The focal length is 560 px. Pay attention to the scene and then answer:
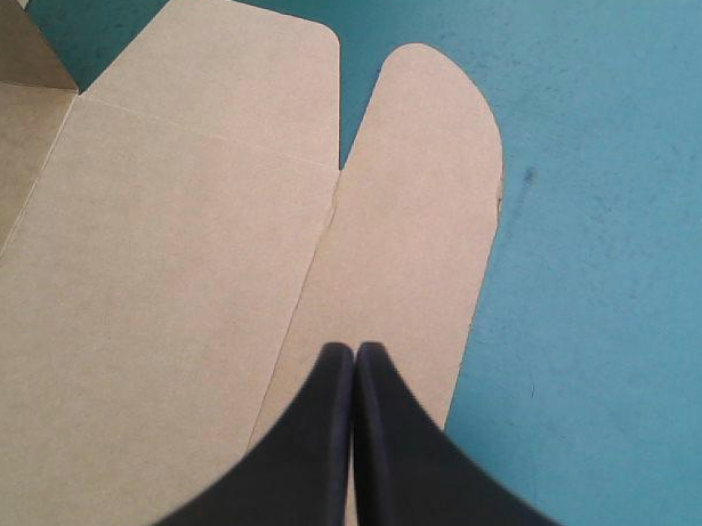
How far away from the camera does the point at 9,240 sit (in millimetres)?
359

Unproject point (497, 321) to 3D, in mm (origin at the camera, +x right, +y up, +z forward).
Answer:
(81, -32, 315)

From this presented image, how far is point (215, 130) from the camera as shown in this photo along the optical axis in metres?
0.367

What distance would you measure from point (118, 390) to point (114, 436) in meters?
0.025

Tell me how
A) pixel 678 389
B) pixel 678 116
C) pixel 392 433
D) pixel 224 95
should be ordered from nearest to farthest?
pixel 392 433
pixel 678 389
pixel 678 116
pixel 224 95

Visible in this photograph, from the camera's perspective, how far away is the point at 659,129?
32.8 centimetres

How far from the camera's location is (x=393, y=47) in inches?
14.40

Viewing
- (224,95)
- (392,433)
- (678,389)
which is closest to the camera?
(392,433)

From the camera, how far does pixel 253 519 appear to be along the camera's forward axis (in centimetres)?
6.2

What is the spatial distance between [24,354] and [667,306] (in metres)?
0.364

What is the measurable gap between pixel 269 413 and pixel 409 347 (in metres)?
0.085

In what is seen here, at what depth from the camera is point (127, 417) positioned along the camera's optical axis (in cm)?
32.5

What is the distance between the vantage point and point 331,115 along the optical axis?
0.360 meters

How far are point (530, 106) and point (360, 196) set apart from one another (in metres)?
0.117

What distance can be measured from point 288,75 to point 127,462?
254 millimetres

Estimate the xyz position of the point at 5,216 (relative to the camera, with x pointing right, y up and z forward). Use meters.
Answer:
(-0.223, 0.030, 0.364)

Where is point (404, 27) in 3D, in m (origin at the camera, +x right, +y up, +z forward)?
(0.036, 0.156, 0.368)

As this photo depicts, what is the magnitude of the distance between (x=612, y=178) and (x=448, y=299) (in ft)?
0.385

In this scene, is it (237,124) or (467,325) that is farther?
(237,124)

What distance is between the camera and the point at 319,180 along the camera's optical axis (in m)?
0.350

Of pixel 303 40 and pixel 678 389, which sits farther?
pixel 303 40

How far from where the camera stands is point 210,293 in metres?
0.339

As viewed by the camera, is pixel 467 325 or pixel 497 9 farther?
pixel 497 9
